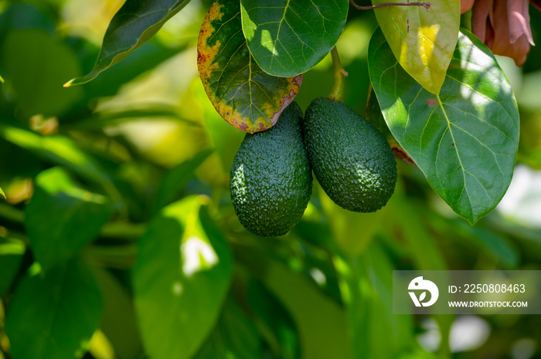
1. Compute the depth of the green leaf at 454,123 in camera coordinates. Use cm. Leave out the unit.
54.1
2. Compute the depth of the green avocado at 271,177 in camera coordinates. Use cm. Leave out the unit.
52.6
3. Compute the depth of the avocado stem at 338,78 in camera coordinates. Use cm. Leave out the unit.
57.4
4. Compute the depth of the spot at 313,127 in camera coordinates. Use cm. Leave out the unit.
55.4
5. Compute the depth of the spot at 392,116 in camera coordinates. Use cm. Leave out the unit.
52.7
6. Compute the depth of the spot at 183,260 in camera coordinates. Use cm. Leave out the unit.
75.2
